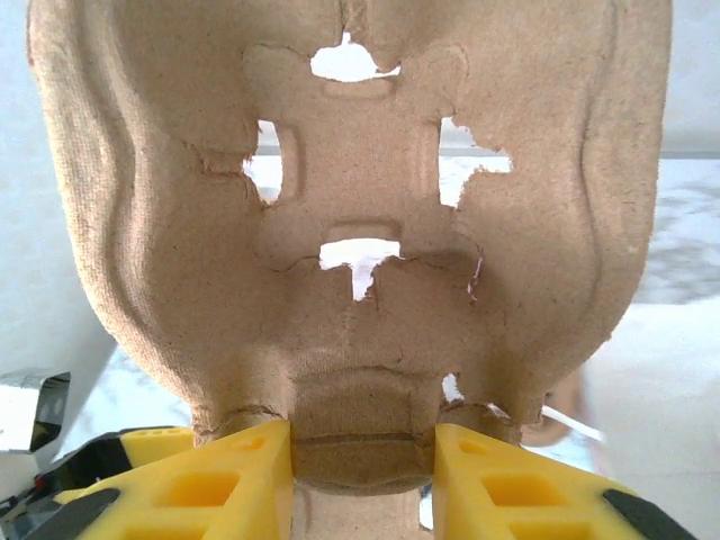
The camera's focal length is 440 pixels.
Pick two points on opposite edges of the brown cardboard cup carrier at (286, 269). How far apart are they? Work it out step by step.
Real size ≈ 9.9 cm
Opposite edges: (79, 269), (641, 269)
Size in the image = 641 - 79 = 562 px
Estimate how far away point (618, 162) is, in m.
0.075
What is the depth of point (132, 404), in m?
0.706
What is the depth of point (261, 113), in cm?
9.3
